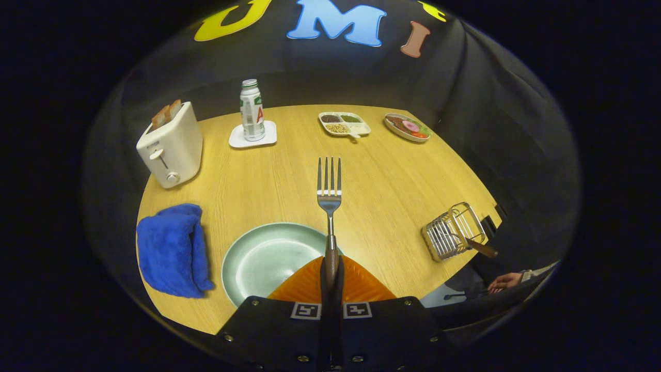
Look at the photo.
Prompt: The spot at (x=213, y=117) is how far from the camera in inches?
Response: About 19.4 in

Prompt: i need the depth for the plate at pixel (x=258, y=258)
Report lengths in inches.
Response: About 9.1 in

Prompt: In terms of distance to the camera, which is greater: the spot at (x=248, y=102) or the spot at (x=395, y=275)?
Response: The spot at (x=248, y=102)

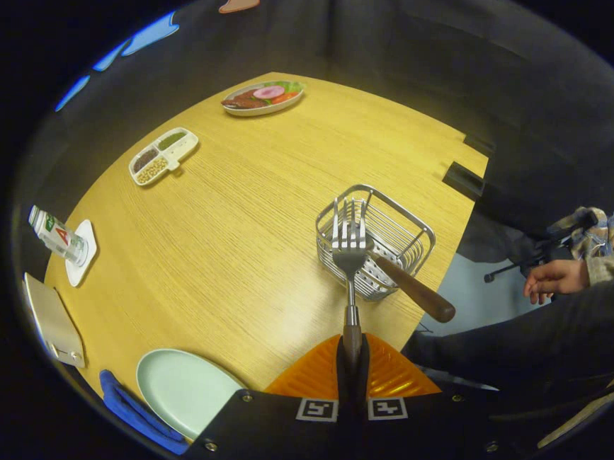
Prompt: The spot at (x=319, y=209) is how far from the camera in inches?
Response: About 12.6 in

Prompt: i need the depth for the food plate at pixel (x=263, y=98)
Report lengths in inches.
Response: About 19.4 in

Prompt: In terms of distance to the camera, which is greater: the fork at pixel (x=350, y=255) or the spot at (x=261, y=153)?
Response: The spot at (x=261, y=153)

